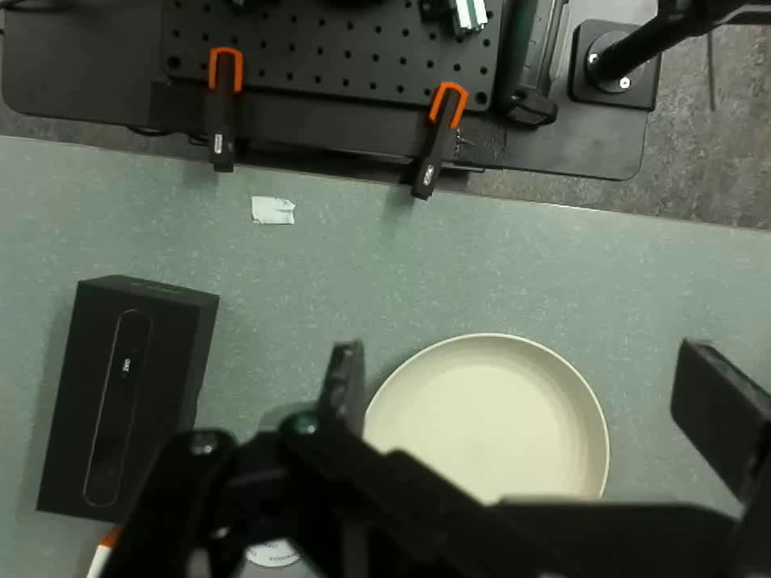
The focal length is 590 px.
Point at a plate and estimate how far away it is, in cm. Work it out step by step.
Pixel: (484, 406)
Edges: (399, 367), (607, 472)
Span in the image = sqrt((607 - 399)^2 + (472 - 367)^2) = 233 px
Physical span: about 23.6 cm
Depth = focal length * physical span / span in the image = 590 * 23.6 / 233 = 59.8 cm
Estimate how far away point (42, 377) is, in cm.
57.0
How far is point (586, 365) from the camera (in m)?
0.615
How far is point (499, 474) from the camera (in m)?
0.611
